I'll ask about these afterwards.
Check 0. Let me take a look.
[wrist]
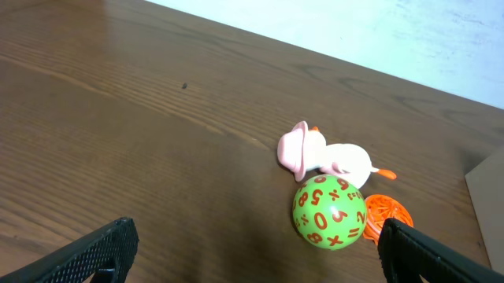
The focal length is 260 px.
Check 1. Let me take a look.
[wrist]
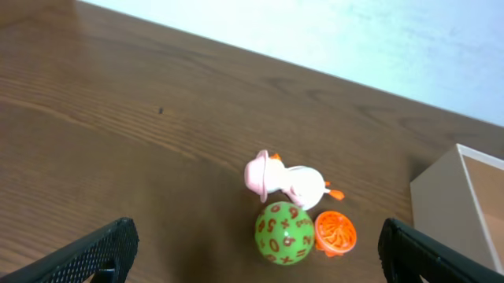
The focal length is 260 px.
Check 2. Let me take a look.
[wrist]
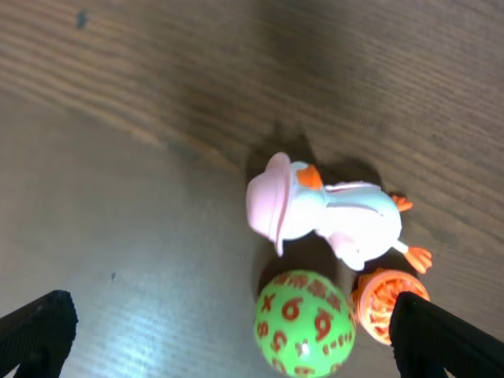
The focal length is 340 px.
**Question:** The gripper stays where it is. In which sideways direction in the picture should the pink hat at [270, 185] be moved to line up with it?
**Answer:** left

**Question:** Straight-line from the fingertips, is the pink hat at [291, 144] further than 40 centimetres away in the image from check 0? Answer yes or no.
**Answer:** No.

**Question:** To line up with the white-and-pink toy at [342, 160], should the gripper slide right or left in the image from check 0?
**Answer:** right

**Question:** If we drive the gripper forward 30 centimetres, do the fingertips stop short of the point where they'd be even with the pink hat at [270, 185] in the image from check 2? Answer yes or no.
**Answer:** No.

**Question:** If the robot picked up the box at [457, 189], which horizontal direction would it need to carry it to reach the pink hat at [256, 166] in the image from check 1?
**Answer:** left

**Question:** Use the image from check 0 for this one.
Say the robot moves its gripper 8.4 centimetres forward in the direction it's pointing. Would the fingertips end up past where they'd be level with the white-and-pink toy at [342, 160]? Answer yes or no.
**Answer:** No.

